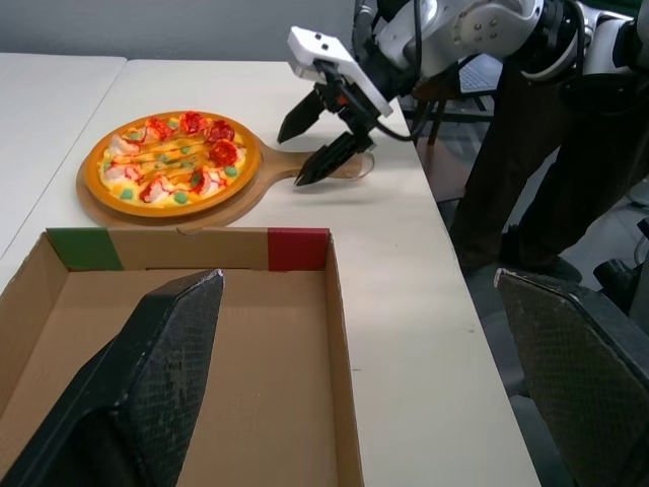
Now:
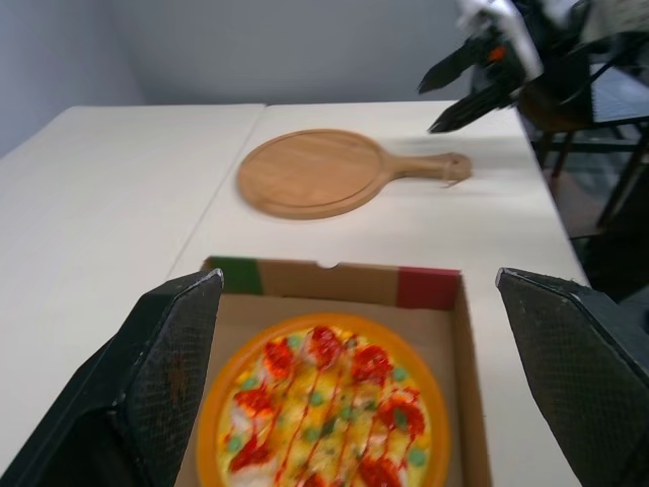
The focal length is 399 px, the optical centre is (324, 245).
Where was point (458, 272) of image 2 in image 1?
[328, 230]
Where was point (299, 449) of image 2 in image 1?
hidden
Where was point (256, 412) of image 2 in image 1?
hidden
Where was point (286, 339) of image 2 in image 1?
hidden
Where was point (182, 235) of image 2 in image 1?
[17, 208]
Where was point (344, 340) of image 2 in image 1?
hidden
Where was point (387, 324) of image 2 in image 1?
[260, 288]
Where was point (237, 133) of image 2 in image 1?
[90, 89]
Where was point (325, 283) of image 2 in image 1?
[190, 251]
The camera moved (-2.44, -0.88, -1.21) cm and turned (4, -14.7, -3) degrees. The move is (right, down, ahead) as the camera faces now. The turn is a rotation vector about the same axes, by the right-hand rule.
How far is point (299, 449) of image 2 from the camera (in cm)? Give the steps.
Same point in image 1: hidden, so can't triangulate
Depth by eye ≈ 24.6 cm
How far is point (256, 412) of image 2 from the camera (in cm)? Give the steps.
Same point in image 1: hidden, so can't triangulate
Depth by eye ≈ 26.6 cm
